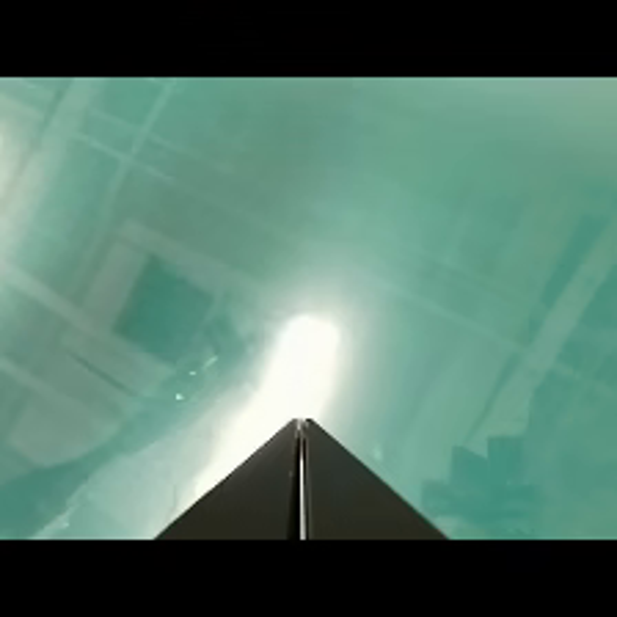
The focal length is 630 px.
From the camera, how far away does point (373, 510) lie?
11.1 cm

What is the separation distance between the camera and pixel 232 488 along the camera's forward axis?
122mm

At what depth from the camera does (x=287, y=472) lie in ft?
0.433

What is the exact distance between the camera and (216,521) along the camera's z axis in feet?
0.352

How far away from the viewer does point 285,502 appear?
0.401ft

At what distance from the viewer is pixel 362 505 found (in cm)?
11.4

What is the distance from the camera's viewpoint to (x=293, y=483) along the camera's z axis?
135mm

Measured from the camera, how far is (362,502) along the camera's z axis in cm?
11.5

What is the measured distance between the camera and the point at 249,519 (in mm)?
109
